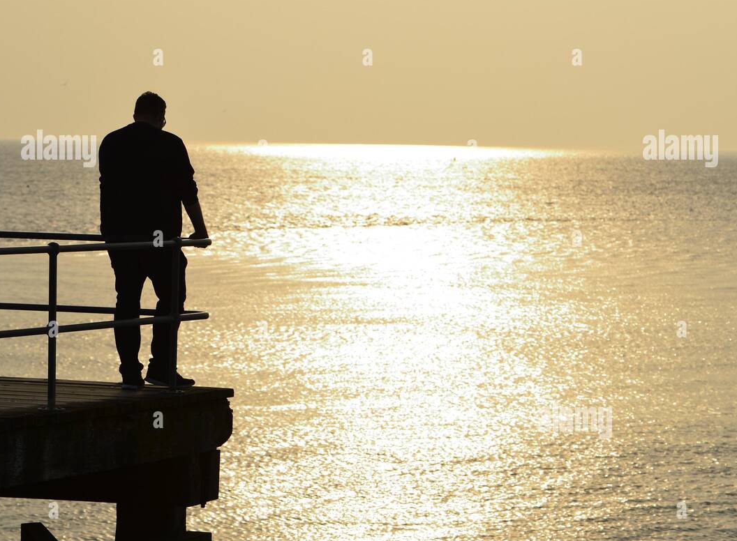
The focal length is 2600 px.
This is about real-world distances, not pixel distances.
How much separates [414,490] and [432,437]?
5606mm

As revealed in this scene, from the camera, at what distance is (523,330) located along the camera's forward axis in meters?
76.2

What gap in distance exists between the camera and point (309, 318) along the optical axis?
77.8m

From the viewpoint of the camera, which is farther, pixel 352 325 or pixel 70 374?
pixel 352 325

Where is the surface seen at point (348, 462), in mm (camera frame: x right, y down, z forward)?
(-352, 3404, 46029)

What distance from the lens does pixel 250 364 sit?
62.3 meters

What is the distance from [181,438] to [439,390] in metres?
41.1

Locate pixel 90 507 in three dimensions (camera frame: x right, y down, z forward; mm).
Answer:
(-4657, 3979, 43529)

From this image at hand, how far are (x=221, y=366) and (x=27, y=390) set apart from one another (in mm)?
44729

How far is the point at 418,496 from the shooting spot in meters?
43.4

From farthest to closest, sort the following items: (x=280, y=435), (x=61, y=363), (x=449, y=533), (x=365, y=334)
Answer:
(x=365, y=334), (x=61, y=363), (x=280, y=435), (x=449, y=533)

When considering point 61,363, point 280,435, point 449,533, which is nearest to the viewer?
point 449,533

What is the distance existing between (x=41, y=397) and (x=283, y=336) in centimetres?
5474

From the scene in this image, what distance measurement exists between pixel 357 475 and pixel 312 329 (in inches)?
1125

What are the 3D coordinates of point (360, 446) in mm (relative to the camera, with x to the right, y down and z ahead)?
(-148, 3258, 48060)

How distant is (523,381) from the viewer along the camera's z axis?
199ft

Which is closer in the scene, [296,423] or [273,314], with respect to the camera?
[296,423]

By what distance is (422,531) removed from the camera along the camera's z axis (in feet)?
132

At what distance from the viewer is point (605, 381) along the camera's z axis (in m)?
62.1

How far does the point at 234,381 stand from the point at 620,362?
532 inches

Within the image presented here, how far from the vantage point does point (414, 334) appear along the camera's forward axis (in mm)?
74124

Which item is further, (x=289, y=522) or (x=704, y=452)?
(x=704, y=452)

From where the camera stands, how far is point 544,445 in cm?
4937
